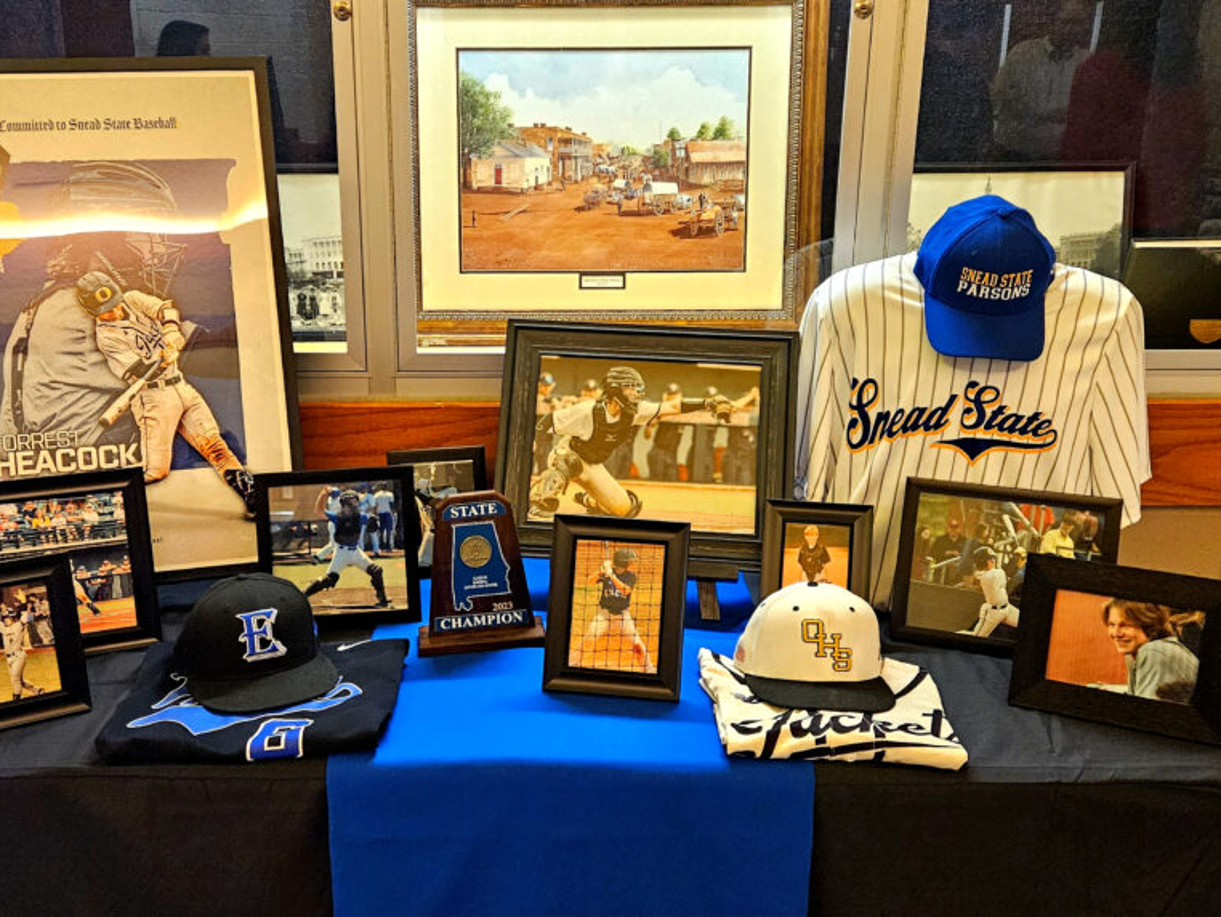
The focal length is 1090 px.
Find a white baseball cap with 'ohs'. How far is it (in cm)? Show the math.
Pixel: (814, 651)
Edge pixels: (745, 626), (894, 698)
Apparent size = sqrt((894 - 745)^2 + (698 - 626)^2) = 165 px
True size ≈ 19.6 cm
Distance from the camera = focal length * true size / apparent size = 1090 * 19.6 / 165 = 129.5 cm
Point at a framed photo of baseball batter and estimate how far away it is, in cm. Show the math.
Pixel: (101, 284)
Edge pixels: (8, 63), (220, 569)
Apparent size = sqrt((220 - 8)^2 + (569 - 63)^2) = 549 px
True size ≈ 80.4 cm
Distance from the camera = focal length * true size / apparent size = 1090 * 80.4 / 549 = 159.6 cm
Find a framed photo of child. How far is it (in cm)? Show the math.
Pixel: (616, 608)
Edge pixels: (609, 693), (624, 518)
Apparent size = sqrt((624 - 609)^2 + (693 - 518)^2) = 176 px
True size ≈ 21.4 cm
Distance from the camera = focal length * true size / apparent size = 1090 * 21.4 / 176 = 132.5 cm
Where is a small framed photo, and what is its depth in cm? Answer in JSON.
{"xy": [36, 533], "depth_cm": 142.5}
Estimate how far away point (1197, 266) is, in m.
1.74
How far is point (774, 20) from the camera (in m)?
1.66
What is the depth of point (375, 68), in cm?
166.5
